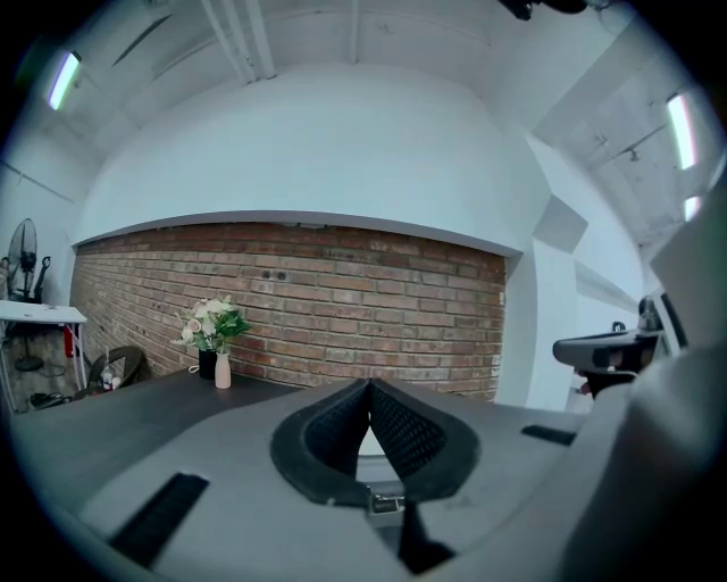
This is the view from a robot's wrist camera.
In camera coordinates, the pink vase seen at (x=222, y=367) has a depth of 47.2 centimeters.
